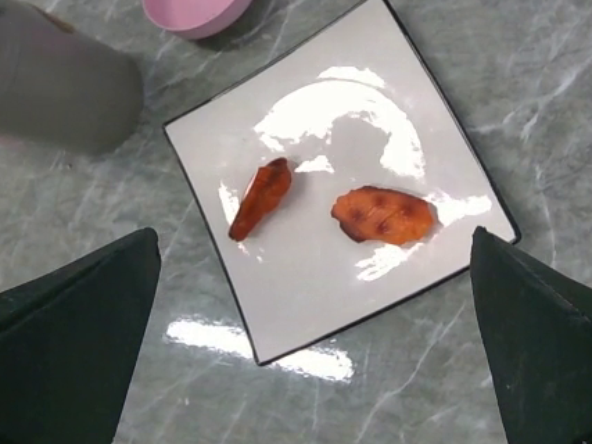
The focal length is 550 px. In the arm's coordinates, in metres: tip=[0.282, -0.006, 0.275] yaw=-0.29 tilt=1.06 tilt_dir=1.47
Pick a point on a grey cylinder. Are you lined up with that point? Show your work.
Grey cylinder: at (13, 74)
Where the gripper would land if lowered straight down: (443, 251)
Offset right in the image: about -0.273 m
Offset up in the image: about 0.121 m
Image right, in the arm's axes = (cos(yaw), sin(yaw)) = (cos(-0.29), sin(-0.29)) = (0.958, -0.286)
Image up, in the arm's axes = (-sin(yaw), cos(yaw)) = (0.286, 0.958)
Move = offset right * image right + offset up * image up = -0.273 * (0.958, -0.286) + 0.121 * (0.286, 0.958) = (-0.227, 0.194) m
New position = tip + move = (0.282, -0.006) + (-0.227, 0.194) = (0.055, 0.188) m
Length of the move = sqrt((-0.227)^2 + 0.194^2) = 0.299 m
Lined up (within 0.02 m)? 0.299 >= 0.02, so no
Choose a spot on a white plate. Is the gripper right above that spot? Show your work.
White plate: at (352, 107)
Where the gripper would land if lowered straight down: (443, 251)
Offset right in the image: about -0.066 m
Offset up in the image: about 0.111 m
Image right, in the arm's axes = (cos(yaw), sin(yaw)) = (cos(-0.29), sin(-0.29)) = (0.958, -0.286)
Image up, in the arm's axes = (-sin(yaw), cos(yaw)) = (0.286, 0.958)
Move = offset right * image right + offset up * image up = -0.066 * (0.958, -0.286) + 0.111 * (0.286, 0.958) = (-0.031, 0.125) m
New position = tip + move = (0.282, -0.006) + (-0.031, 0.125) = (0.251, 0.119) m
Length of the move = sqrt((-0.031)^2 + 0.125^2) = 0.129 m
Lined up (within 0.02 m)? 0.129 >= 0.02, so no
